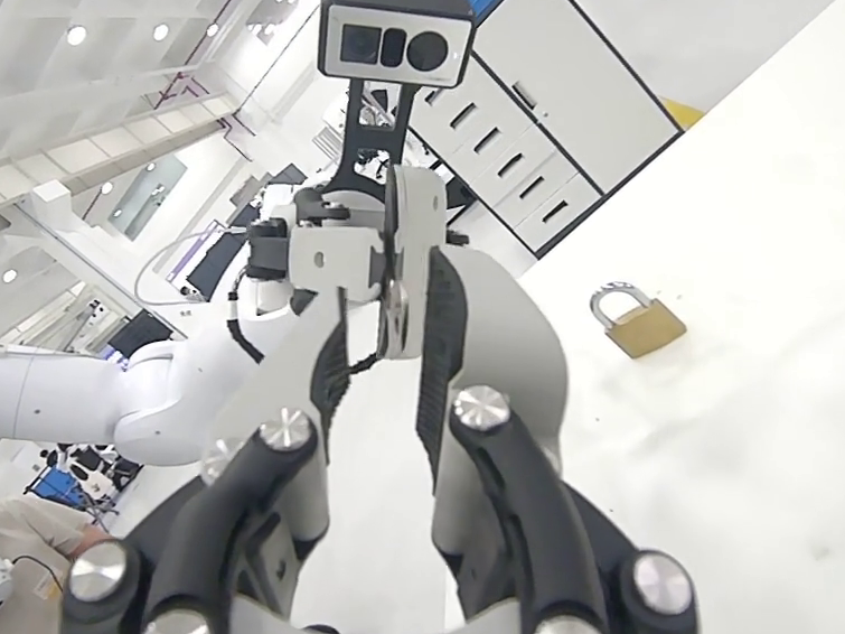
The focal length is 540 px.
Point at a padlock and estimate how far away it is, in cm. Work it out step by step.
Pixel: (649, 325)
Endpoints: (612, 340), (653, 299)
Span in the image = √((653 − 612)² + (340 − 299)²) = 58 px
Physical span ≈ 3.8 cm
Distance from the camera = focal length × physical span / span in the image = 540 × 3.8 / 58 = 35.4 cm
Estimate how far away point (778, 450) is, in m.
0.25
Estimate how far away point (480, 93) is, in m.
1.89
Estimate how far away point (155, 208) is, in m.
5.64
